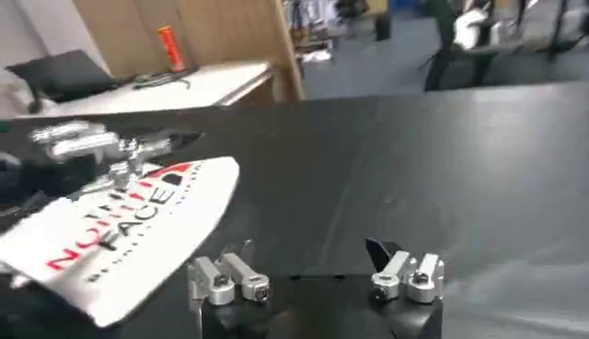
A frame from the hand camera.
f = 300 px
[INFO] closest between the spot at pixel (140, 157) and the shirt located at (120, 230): The spot at pixel (140, 157).
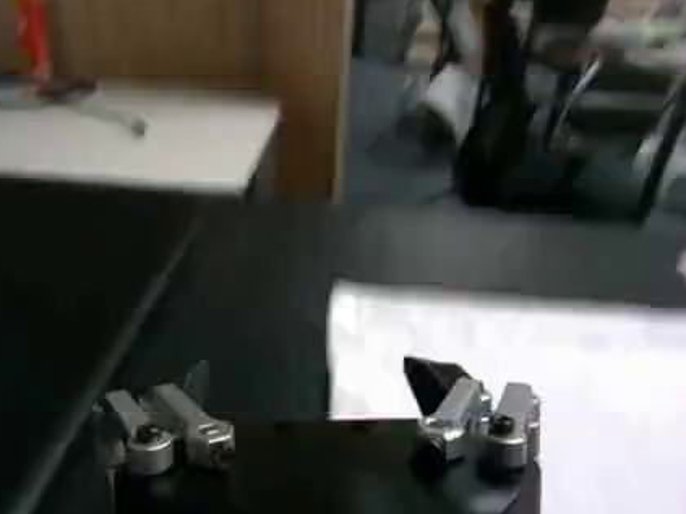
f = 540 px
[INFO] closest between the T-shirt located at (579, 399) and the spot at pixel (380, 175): The T-shirt located at (579, 399).
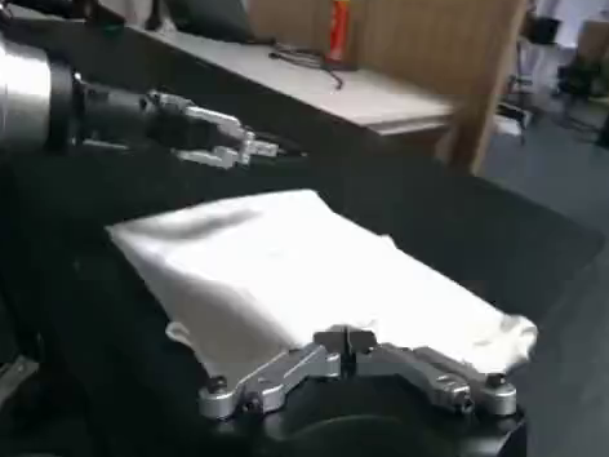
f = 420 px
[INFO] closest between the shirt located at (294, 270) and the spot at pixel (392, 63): The shirt located at (294, 270).
